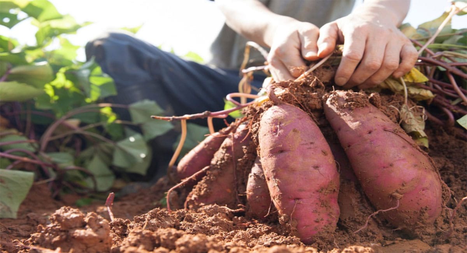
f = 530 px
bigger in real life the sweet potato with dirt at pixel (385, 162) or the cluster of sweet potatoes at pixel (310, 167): The cluster of sweet potatoes
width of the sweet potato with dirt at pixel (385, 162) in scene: 7 centimetres
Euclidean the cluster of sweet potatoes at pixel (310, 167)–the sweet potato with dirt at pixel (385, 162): 8 centimetres
